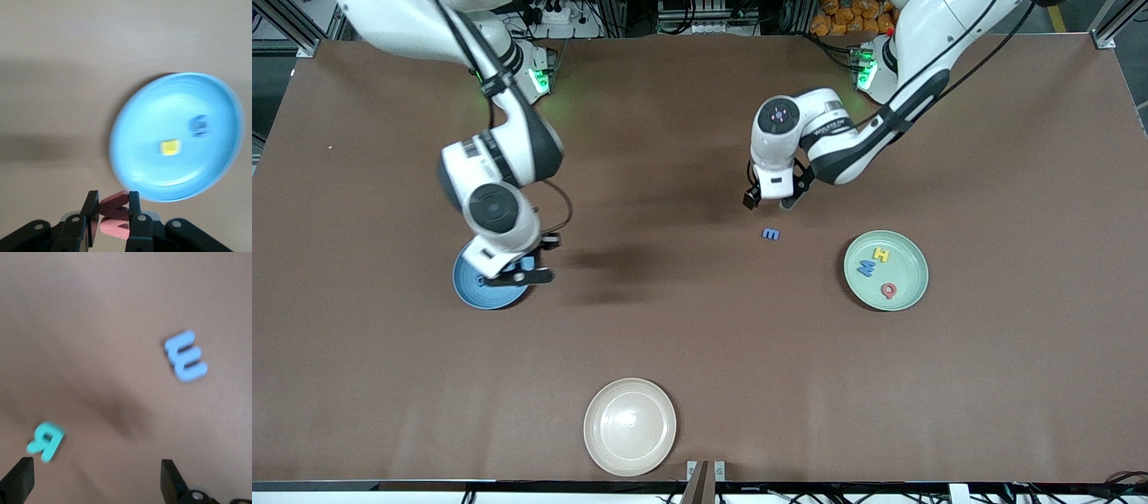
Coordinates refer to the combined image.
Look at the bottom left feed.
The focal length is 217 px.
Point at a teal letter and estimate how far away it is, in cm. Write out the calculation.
Location: (46, 441)
Opposite edges: (39, 452), (54, 424)
Apparent span = √((54 − 39)² + (452 − 424)²) = 32 px
True span ≈ 3.0 cm
Distance from the camera = focal length × true span / apparent span = 217 × 3.0 / 32 = 20.3 cm
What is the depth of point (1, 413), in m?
0.21
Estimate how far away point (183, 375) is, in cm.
17.6
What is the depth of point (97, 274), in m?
0.18
